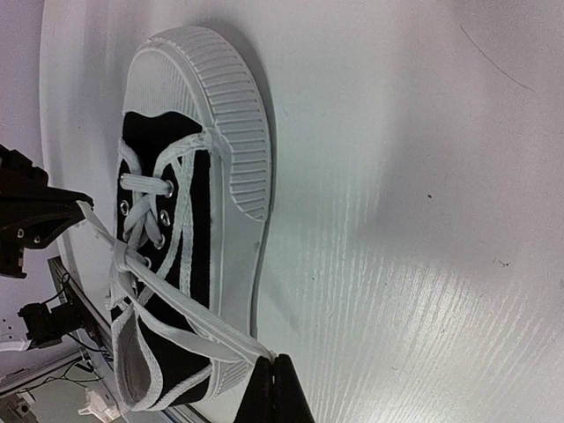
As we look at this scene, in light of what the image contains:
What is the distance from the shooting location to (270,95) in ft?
0.466

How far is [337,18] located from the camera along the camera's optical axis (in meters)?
0.110

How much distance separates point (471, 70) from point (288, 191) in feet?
0.327

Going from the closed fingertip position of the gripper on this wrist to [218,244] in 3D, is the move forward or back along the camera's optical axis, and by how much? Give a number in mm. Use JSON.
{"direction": "forward", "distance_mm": 45}

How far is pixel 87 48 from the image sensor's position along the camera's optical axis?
277 mm

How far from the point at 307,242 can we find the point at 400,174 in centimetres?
5.9

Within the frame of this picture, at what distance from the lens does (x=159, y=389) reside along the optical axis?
15.0cm

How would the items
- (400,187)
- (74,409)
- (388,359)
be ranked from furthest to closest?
(74,409)
(388,359)
(400,187)

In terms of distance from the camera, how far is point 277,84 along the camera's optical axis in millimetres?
138

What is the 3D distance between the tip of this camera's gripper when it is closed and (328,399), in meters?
0.108

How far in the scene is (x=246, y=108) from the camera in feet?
0.431

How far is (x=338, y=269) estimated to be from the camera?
5.61 inches

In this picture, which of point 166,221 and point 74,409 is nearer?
point 166,221

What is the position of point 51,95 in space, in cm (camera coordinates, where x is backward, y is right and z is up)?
(-42.3, -41.0, 21.4)

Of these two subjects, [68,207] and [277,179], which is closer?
[277,179]

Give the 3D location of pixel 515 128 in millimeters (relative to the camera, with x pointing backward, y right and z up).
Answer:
(-81, 84, 30)

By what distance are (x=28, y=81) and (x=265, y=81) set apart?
67.4 centimetres

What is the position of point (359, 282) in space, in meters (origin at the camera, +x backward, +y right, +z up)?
(-0.137, 0.039, -0.033)

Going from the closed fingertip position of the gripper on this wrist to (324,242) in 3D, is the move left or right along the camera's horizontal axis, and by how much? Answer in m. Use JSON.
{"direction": "right", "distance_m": 0.021}

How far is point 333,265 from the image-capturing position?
14.4 cm

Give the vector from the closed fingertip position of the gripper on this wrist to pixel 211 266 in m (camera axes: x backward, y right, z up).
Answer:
(-0.047, -0.033, 0.025)

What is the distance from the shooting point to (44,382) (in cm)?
60.0

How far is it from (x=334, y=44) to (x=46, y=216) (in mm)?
206

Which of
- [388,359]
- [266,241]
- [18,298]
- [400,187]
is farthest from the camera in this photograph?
[18,298]

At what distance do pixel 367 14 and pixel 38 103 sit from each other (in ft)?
2.356

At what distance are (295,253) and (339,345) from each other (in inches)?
2.27

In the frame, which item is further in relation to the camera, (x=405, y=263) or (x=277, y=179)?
(x=277, y=179)
